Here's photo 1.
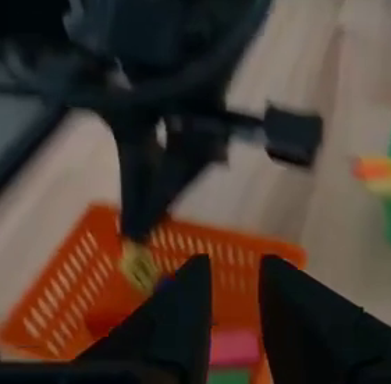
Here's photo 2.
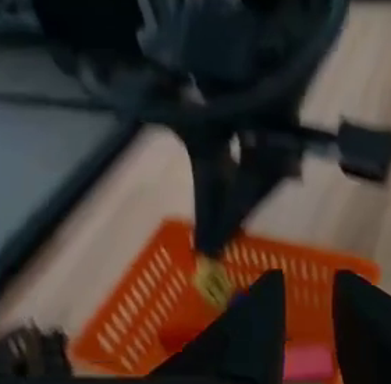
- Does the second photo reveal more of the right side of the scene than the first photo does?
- no
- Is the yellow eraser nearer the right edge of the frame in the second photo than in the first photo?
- yes
